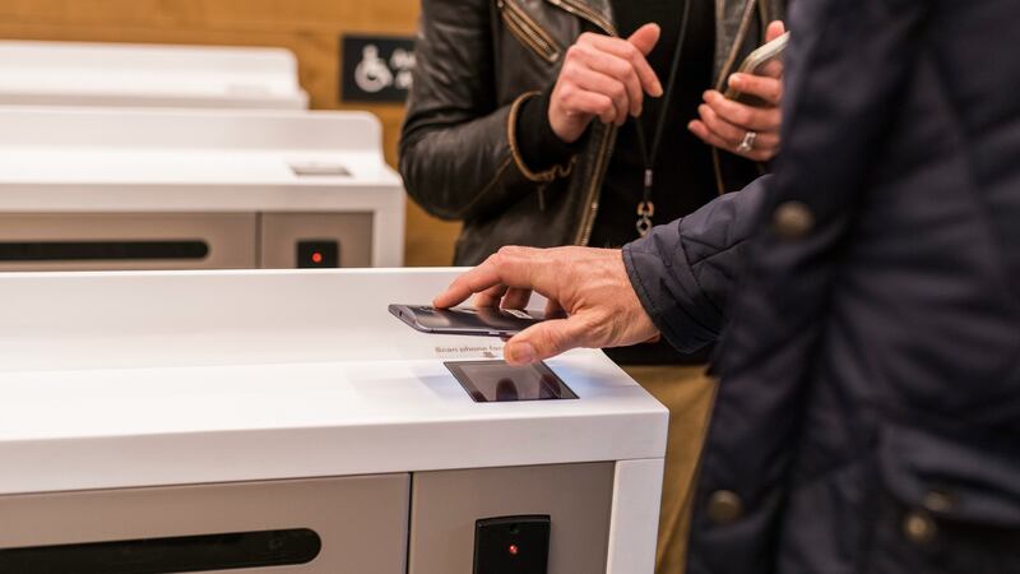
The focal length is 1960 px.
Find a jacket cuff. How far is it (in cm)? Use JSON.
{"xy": [671, 290], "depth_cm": 159.4}
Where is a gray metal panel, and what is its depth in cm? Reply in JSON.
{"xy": [315, 230], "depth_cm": 232.2}
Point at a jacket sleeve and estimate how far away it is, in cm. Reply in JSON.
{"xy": [694, 267], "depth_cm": 158.4}
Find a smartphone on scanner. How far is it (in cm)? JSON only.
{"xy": [467, 320], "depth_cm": 158.6}
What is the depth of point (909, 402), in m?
1.226
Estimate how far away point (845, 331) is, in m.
1.245
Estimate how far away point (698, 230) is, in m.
1.586
